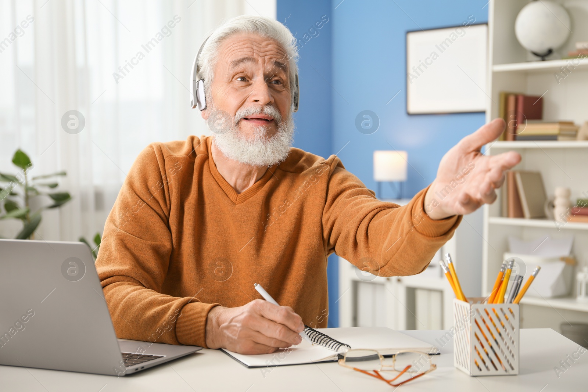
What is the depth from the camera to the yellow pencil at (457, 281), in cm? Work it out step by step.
Edge pixels: (446, 253), (464, 300)
Physical size across the line of sight: about 8.7 cm
Size in the image = sqrt((464 - 446)^2 + (300 - 253)^2) = 50 px
Focal length: about 520 px
Distance = focal length * physical size / size in the image = 520 * 8.7 / 50 = 90.5 cm
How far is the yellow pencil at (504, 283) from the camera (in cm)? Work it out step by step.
Edge pixels: (513, 260), (496, 303)
Physical size across the line of sight: about 7.7 cm
Size in the image = sqrt((513 - 496)^2 + (303 - 260)^2) = 46 px
Distance = focal length * physical size / size in the image = 520 * 7.7 / 46 = 87.0 cm
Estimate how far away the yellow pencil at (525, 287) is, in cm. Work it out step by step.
Edge pixels: (539, 266), (514, 303)
Physical size across the line of sight: about 7.5 cm
Size in the image = sqrt((539 - 514)^2 + (303 - 266)^2) = 45 px
Distance = focal length * physical size / size in the image = 520 * 7.5 / 45 = 86.7 cm
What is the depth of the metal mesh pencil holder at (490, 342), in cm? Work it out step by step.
Edge pixels: (485, 303), (485, 375)
Physical size across the line of sight: about 11.4 cm
Size in the image = 375 - 303 = 72 px
Distance = focal length * physical size / size in the image = 520 * 11.4 / 72 = 82.3 cm
